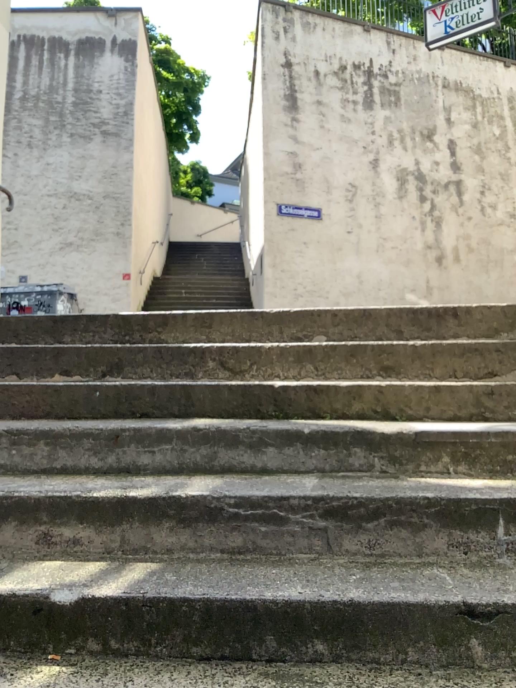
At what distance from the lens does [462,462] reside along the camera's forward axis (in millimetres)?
1871

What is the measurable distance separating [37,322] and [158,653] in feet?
6.39

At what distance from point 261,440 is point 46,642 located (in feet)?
2.86

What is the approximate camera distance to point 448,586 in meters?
1.38

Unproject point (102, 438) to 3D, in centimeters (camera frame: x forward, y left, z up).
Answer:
(200, 54, -33)

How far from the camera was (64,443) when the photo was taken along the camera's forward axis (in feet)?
6.59

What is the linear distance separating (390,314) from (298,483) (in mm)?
1219

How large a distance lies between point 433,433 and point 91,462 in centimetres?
115

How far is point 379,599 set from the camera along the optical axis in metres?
1.32

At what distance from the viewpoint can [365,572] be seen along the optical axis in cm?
146

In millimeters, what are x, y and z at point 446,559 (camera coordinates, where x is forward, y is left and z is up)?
(1531, -495, -574)

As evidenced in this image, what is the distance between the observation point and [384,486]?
1676 mm

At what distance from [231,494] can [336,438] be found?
1.51 feet

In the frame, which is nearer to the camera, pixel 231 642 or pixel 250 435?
pixel 231 642

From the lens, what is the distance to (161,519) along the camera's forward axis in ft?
5.45

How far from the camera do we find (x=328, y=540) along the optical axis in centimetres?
160

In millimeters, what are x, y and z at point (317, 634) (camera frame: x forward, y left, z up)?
(1315, -132, -664)

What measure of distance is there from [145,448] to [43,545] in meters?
0.45

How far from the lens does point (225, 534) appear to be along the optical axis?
64.1 inches
